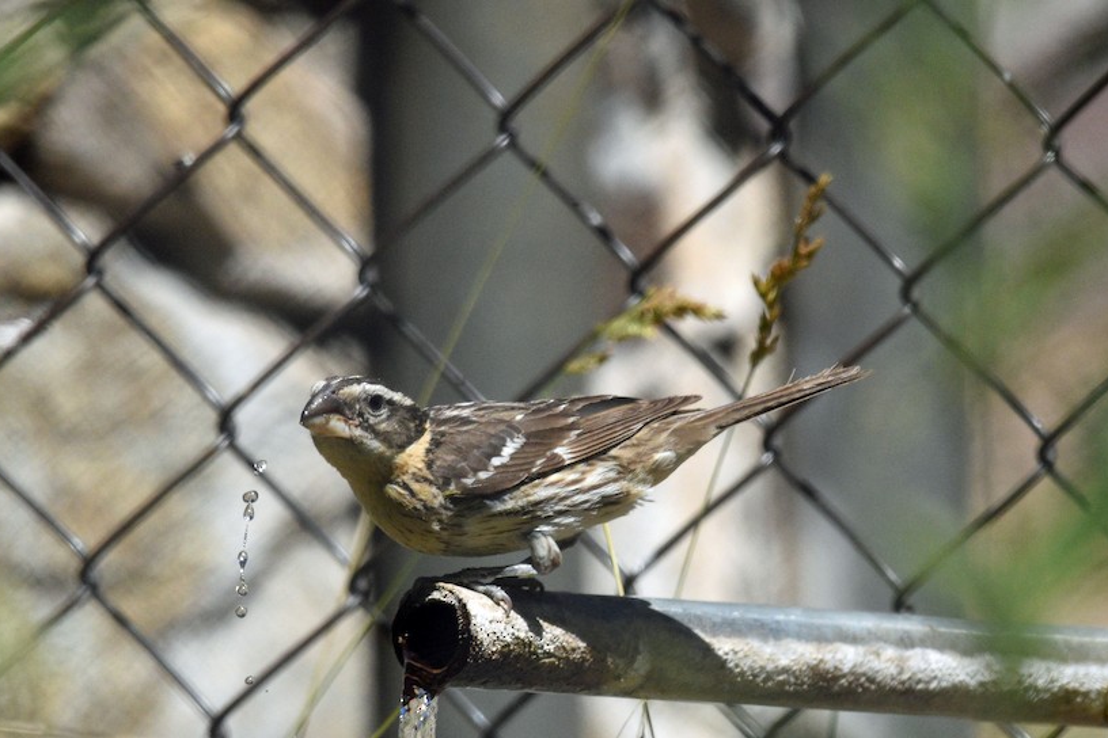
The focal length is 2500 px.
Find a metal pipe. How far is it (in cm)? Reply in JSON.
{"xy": [835, 659], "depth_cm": 67.6}
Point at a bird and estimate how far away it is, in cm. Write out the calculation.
Location: (516, 463)
Edge pixels: (340, 472), (864, 375)
Apparent span = sqrt((864 - 340)**2 + (472 - 375)**2) = 533 px
Real span ~ 18.2 cm
Distance from the camera = focal length * real span / apparent span = 2500 * 18.2 / 533 = 85.4 cm
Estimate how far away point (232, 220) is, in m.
0.95
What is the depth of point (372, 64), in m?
0.97
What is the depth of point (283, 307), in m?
0.96
